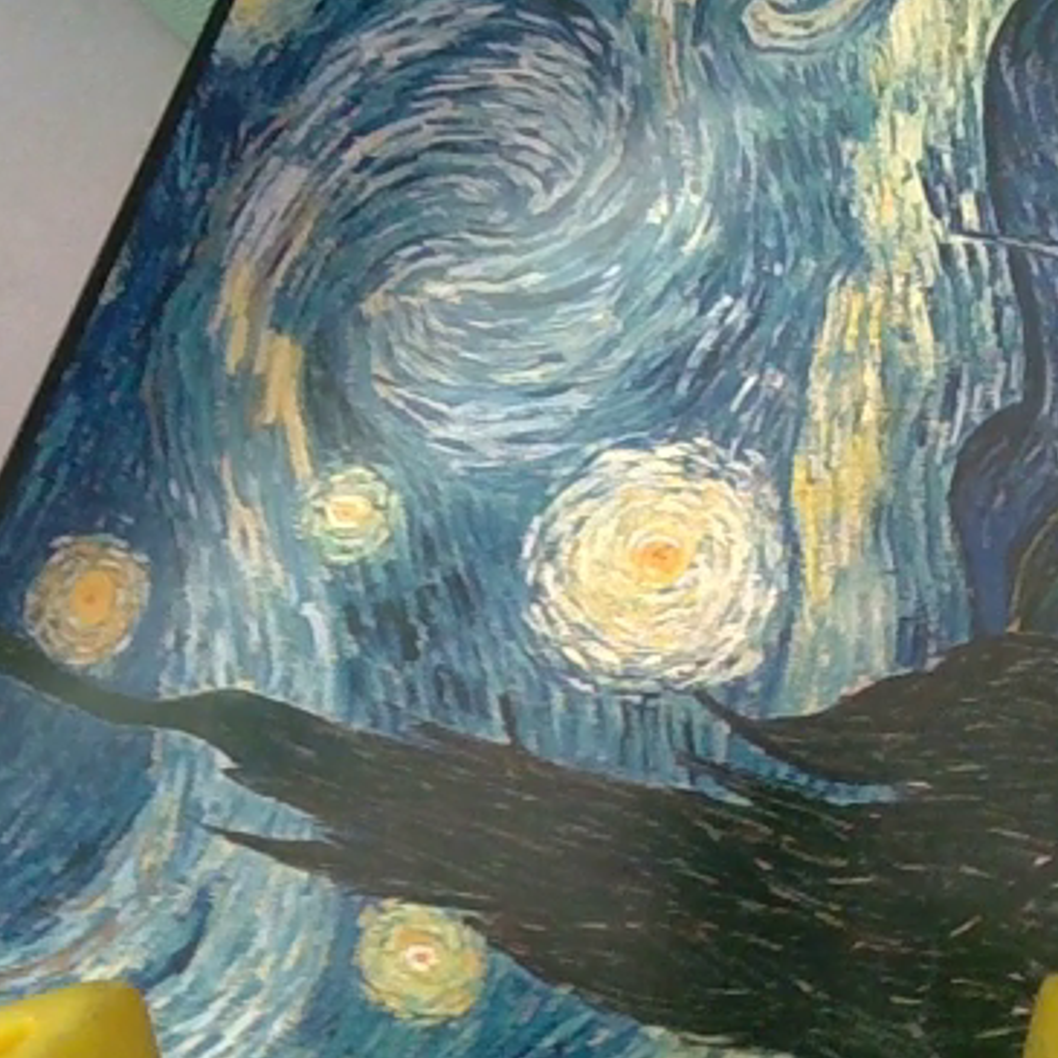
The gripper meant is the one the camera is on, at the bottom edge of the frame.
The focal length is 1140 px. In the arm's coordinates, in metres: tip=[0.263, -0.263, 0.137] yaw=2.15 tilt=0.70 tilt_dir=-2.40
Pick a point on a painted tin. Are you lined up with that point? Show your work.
Painted tin: at (598, 444)
Where the gripper would land if lowered vertically: (632, 999)
Offset right in the image ≈ -0.002 m
Offset up in the image ≈ 0.066 m
Image right, in the arm's axes = (cos(yaw), sin(yaw)) = (cos(2.15), sin(2.15)) = (-0.547, 0.837)
Image up, in the arm's axes = (-sin(yaw), cos(yaw)) = (-0.837, -0.547)
Move = offset right × image right + offset up × image up = -0.002 × (-0.547, 0.837) + 0.066 × (-0.837, -0.547) = (-0.054, -0.038) m
Target = tip + move = (0.263, -0.263) + (-0.054, -0.038) = (0.209, -0.301) m
Length of the move = √((-0.054)² + (-0.038)²) = 0.066 m
Lined up (within 0.02 m)? 0.066 ≥ 0.02, so no
